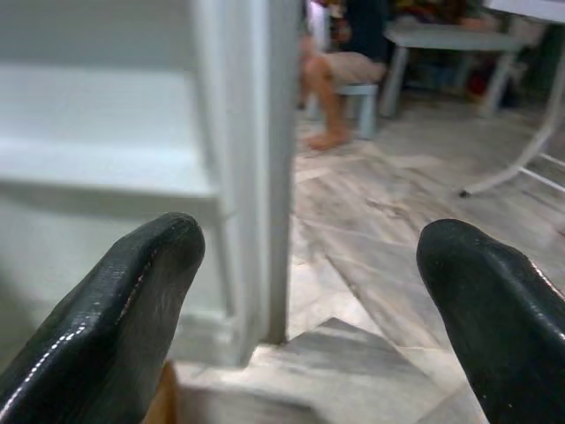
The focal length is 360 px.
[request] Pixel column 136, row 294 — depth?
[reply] 64 millimetres
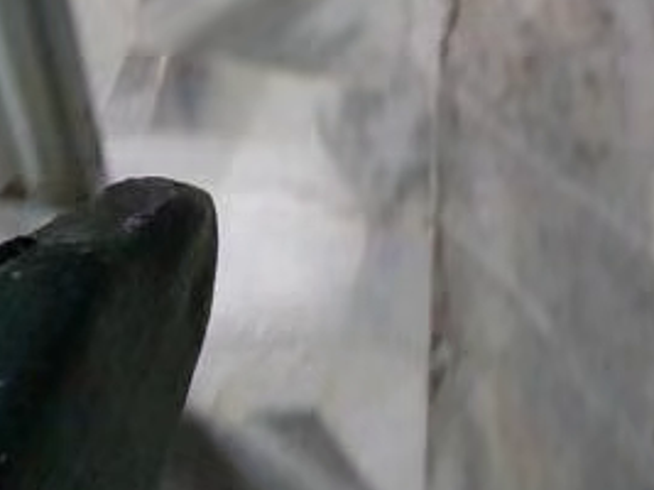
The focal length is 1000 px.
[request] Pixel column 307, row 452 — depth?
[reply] 886 millimetres
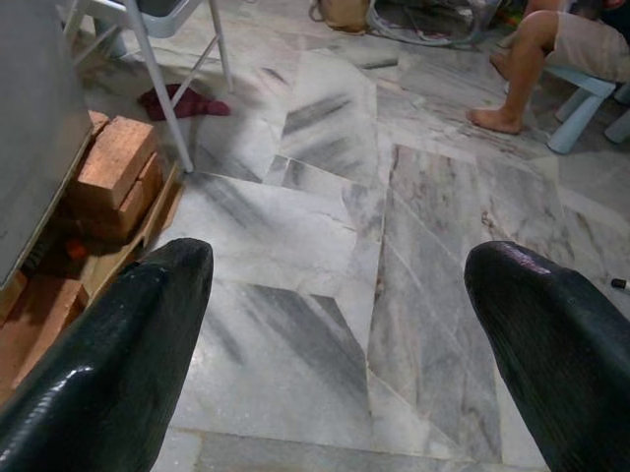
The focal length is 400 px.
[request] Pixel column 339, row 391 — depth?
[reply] 821 millimetres
